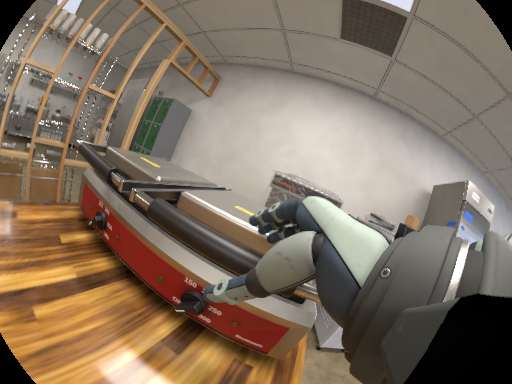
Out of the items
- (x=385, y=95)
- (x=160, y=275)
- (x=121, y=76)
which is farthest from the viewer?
(x=121, y=76)

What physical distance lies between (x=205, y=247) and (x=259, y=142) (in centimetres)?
219.1

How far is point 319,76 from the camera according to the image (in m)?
1.974

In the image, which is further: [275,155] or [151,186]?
[275,155]

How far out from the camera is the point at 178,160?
2623 millimetres

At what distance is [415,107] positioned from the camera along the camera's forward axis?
1.385 meters

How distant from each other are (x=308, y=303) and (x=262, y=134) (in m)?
2.204

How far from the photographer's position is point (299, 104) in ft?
6.836

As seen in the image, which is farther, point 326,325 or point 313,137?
point 313,137

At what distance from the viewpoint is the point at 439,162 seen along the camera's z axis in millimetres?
1446

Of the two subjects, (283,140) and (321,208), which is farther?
(283,140)

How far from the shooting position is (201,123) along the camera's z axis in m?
2.524

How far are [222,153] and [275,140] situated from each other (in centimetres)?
75.5

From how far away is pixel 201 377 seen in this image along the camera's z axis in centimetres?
13.1

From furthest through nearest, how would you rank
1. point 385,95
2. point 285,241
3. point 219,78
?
point 219,78 > point 385,95 > point 285,241

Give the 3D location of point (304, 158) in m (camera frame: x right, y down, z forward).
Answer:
(0.586, -0.405, 2.048)

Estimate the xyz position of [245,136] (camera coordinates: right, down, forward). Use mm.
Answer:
(-141, -747, 2289)

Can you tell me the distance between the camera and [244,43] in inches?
71.31

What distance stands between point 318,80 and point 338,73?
1.131 ft

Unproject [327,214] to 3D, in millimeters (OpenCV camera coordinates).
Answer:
(37, 12, 86)

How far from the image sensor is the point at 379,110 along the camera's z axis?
5.747ft

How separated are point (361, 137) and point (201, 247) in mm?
2280

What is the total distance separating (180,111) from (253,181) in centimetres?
162.1
